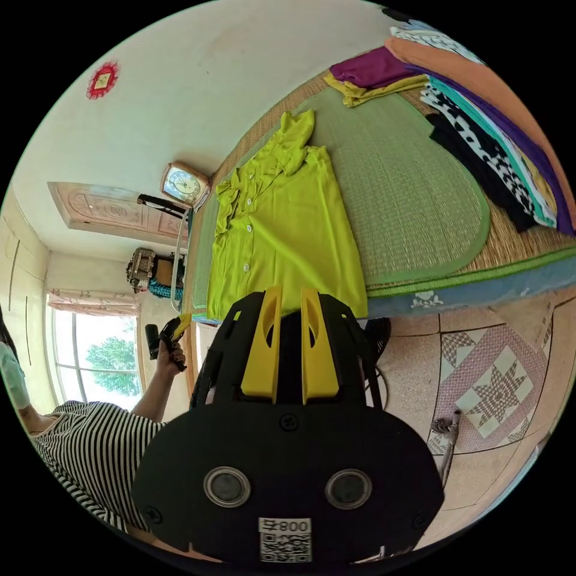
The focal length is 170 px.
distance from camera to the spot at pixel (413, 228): 9 inches
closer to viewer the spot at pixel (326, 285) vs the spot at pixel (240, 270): the spot at pixel (326, 285)
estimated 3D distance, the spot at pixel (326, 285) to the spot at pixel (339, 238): 4 inches
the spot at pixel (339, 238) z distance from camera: 12 inches
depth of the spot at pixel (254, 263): 21 inches
